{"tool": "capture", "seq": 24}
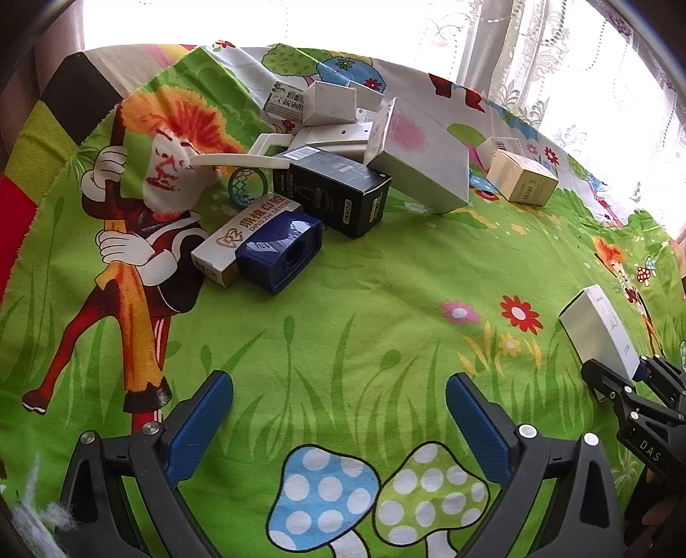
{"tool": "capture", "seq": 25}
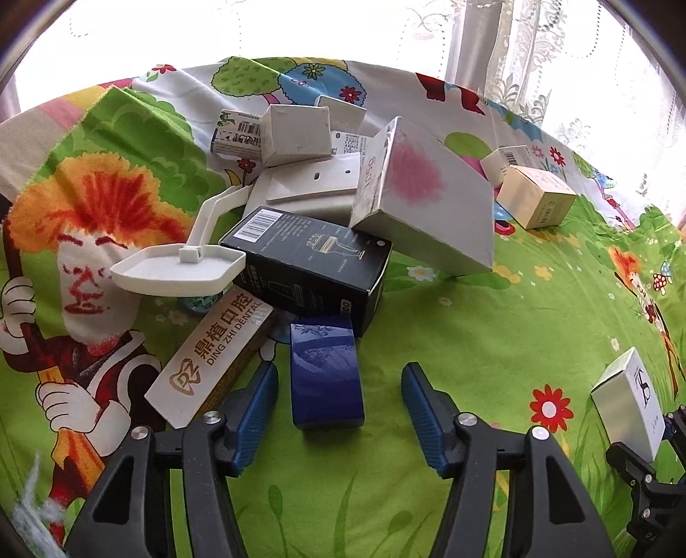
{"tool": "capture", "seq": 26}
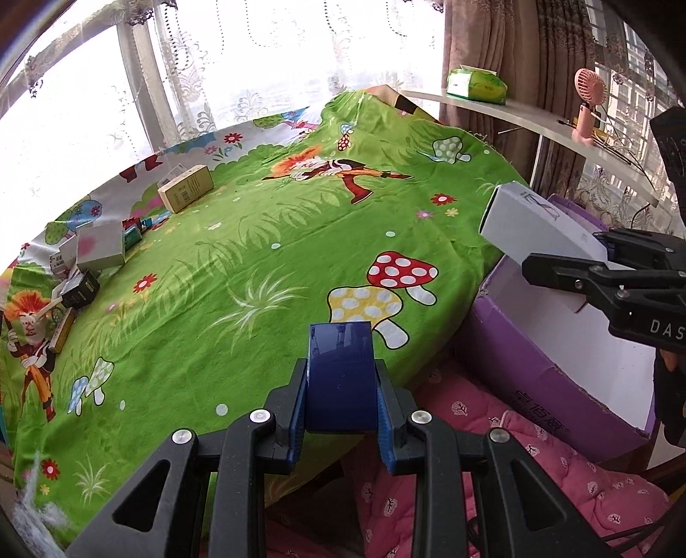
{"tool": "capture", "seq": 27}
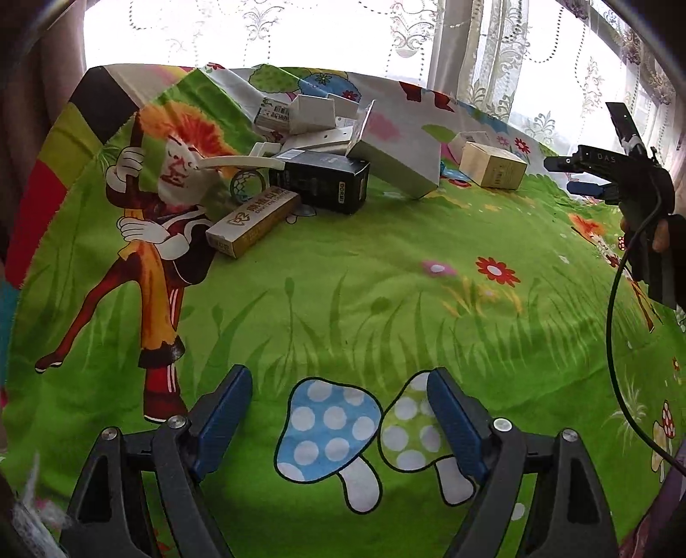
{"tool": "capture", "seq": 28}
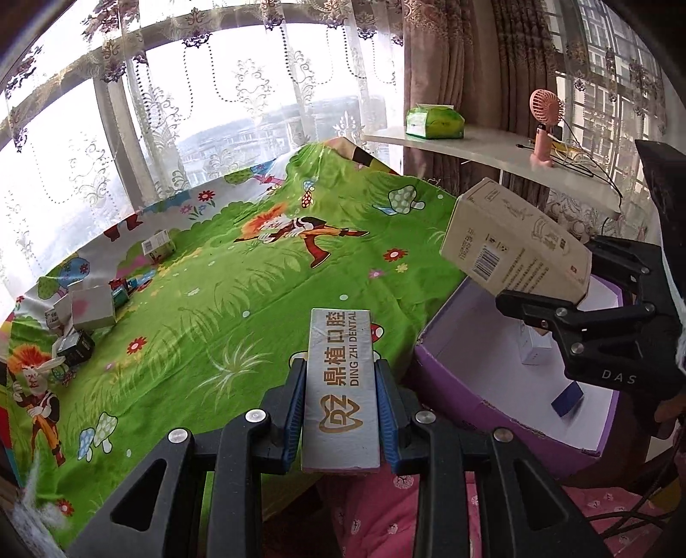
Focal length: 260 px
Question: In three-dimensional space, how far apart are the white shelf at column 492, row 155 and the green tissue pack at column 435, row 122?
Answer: About 6.8 in.

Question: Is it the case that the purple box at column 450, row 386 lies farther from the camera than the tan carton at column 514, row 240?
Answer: Yes.

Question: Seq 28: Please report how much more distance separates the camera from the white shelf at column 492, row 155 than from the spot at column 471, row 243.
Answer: About 11.5 in.

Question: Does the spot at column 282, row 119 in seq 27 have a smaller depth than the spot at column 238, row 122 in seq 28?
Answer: Yes.

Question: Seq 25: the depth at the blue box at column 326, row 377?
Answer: About 3.9 in.

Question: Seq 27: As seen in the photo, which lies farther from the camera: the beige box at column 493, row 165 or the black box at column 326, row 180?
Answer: The beige box.

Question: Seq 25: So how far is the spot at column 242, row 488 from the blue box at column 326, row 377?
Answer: About 2.7 in.

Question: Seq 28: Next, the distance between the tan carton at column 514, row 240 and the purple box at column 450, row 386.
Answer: About 5.9 in.

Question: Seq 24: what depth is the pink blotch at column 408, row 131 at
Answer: About 6.6 in.

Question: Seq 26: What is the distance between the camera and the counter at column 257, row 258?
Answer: About 10.7 in.

